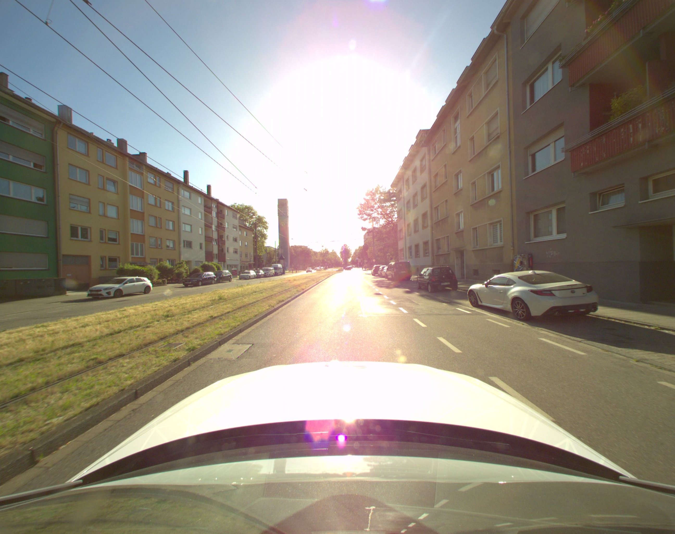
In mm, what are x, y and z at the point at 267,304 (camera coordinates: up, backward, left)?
(-1501, -9974, 2956)

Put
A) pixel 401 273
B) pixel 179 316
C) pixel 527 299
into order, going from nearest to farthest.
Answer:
pixel 527 299, pixel 179 316, pixel 401 273

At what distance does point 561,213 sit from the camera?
431 inches

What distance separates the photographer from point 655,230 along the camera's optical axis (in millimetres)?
7689

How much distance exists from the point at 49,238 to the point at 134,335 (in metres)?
27.2

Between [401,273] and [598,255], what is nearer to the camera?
[598,255]

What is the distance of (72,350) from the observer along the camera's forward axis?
14.6 feet

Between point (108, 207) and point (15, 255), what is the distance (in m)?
11.8

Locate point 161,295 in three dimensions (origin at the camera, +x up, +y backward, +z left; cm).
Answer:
(-224, -1935, 1389)

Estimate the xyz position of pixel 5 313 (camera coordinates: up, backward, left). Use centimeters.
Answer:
(-238, -1268, 1691)

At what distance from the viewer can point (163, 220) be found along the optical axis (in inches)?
1422

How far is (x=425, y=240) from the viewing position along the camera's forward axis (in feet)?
92.7

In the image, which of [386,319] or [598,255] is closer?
[386,319]

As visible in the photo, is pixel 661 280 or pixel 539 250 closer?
pixel 661 280

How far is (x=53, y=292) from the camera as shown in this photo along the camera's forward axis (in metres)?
18.3

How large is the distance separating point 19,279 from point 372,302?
2842 cm

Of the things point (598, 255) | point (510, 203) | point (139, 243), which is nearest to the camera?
point (598, 255)

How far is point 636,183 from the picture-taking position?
767 cm

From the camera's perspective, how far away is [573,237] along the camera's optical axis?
9880 mm

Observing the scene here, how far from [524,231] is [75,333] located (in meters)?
17.0

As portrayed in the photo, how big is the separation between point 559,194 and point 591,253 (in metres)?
2.76

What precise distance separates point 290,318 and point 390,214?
2094 inches

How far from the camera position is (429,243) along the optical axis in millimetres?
27065
